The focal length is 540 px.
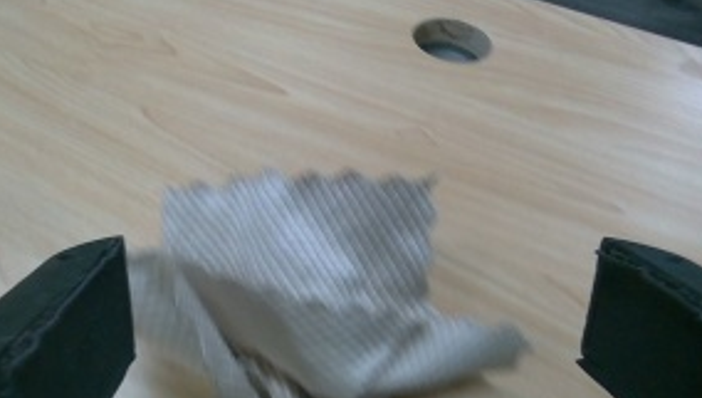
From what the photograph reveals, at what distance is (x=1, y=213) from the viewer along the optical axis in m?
0.215

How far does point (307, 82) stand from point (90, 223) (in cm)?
13.9

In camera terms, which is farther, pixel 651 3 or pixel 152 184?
pixel 651 3

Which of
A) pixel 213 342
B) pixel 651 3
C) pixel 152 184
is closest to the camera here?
pixel 213 342

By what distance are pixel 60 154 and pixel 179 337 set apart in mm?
132

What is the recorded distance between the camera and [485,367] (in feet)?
0.612

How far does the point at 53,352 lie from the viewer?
0.065 meters

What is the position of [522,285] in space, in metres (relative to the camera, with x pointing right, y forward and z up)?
(0.070, 0.224, -0.036)

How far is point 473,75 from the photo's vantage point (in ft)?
1.051

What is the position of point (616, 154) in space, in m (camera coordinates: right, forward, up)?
(0.135, 0.287, 0.022)

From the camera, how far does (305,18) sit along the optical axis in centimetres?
34.2

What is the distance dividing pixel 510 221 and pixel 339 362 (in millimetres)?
121

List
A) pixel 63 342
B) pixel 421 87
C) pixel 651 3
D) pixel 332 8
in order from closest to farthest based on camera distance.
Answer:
1. pixel 63 342
2. pixel 421 87
3. pixel 332 8
4. pixel 651 3

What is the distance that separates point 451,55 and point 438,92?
4.0cm

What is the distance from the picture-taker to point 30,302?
68mm

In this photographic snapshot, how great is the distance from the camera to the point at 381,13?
14.02 inches

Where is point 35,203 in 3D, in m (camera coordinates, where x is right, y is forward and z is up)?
(-0.136, 0.221, -0.002)

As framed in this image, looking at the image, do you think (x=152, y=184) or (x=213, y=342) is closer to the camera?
(x=213, y=342)

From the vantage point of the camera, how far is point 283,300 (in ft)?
0.505

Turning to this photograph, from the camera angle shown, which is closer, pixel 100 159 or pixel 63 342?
pixel 63 342

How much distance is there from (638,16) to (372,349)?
70.69 inches

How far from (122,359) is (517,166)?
22.5 cm

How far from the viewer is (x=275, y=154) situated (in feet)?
0.847
